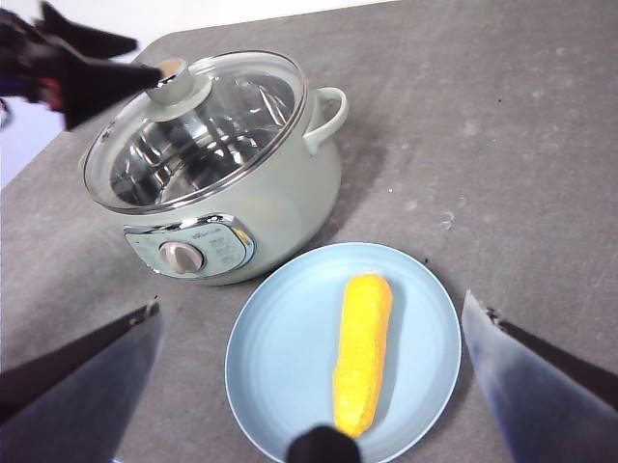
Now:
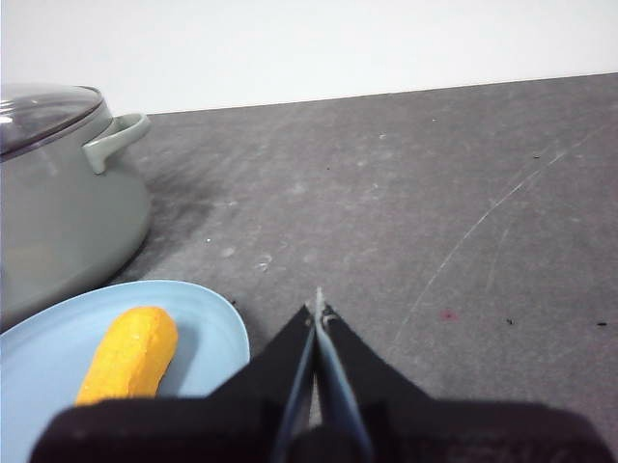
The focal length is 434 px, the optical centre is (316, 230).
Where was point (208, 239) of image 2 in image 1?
[390, 189]
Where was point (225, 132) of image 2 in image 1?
[379, 43]
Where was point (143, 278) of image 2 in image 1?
[344, 231]
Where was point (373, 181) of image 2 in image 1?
[552, 122]
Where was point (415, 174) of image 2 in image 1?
[601, 113]
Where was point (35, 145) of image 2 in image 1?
[274, 148]
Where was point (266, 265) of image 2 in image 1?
[449, 223]
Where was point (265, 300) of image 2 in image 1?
[454, 261]
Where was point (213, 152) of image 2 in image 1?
[373, 74]
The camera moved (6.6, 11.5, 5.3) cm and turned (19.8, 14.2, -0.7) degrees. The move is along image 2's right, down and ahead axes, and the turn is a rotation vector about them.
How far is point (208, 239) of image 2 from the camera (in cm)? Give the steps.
Match in image 1: (390, 189)
Lens distortion: small
Corrected for the turn = (390, 189) rotated by (-19.8, -14.2, 0.7) degrees = (281, 342)
Parallax in y = 342 − 239 = 103 px
Pixels from centre = 342 − 230 = 112 px
Depth = (focal length × move down − pixels from centre × move ahead) / parallax = (434 × 11.5 − 112 × 5.3) / 103 = (4991 − 593.6) / 103 = 4397.4 / 103 = 42.7 cm
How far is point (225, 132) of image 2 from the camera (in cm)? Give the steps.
Match in image 1: (379, 43)
Lens distortion: small
Corrected for the turn = (379, 43) rotated by (-19.8, -14.2, 0.7) degrees = (270, 205)
Parallax in y = 205 − 132 = 73 px
Pixels from centre = 205 − 230 = -25 px
Depth = (focal length × move down − pixels from centre × move ahead) / parallax = (434 × 11.5 − (-25) × 5.3) / 73 = (4991 − (-132.5)) / 73 = 5123.5 / 73 = 70.2 cm
